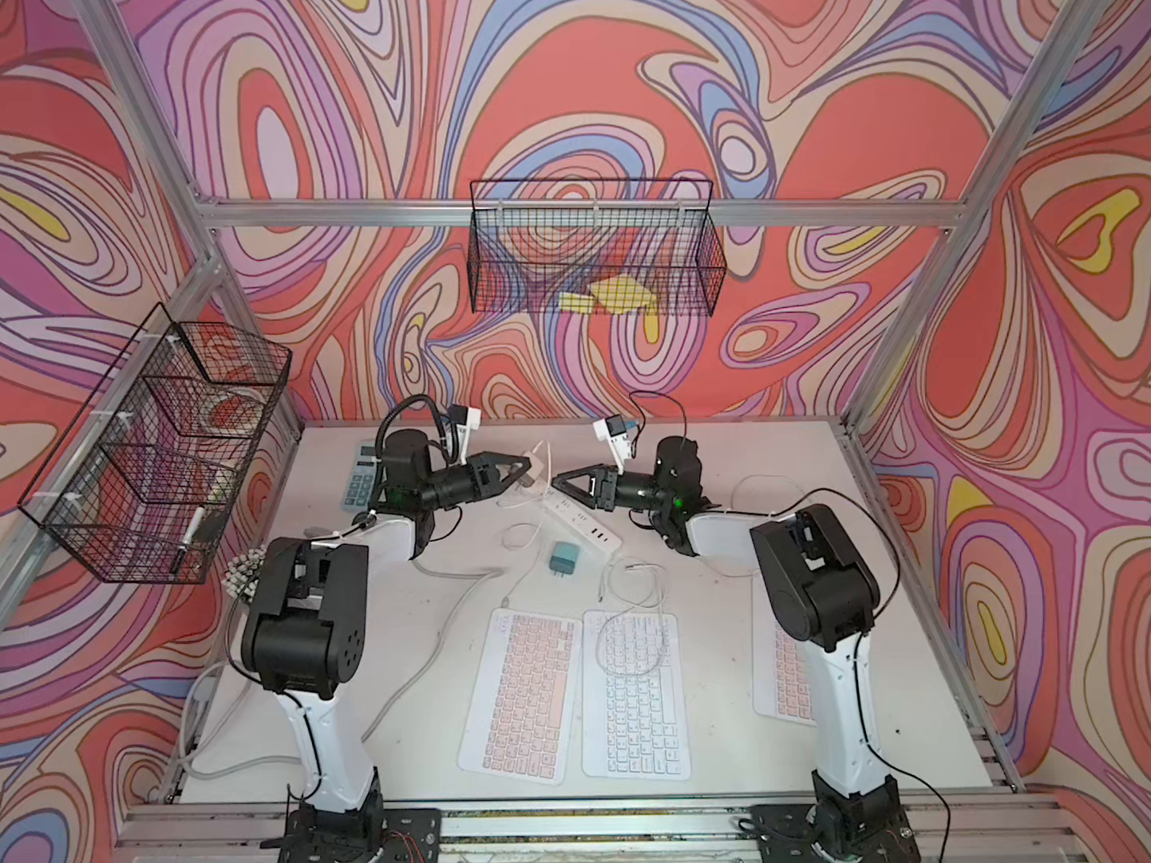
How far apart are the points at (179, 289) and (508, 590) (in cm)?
68.8
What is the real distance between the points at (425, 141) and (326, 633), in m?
0.72
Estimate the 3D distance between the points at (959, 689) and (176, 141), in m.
1.42
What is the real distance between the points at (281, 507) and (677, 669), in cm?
76.9
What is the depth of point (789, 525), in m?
0.66
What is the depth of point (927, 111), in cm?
82.2
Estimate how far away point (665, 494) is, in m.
0.86
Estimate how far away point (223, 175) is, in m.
0.88
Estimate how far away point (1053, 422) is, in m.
0.77
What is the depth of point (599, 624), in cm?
93.6
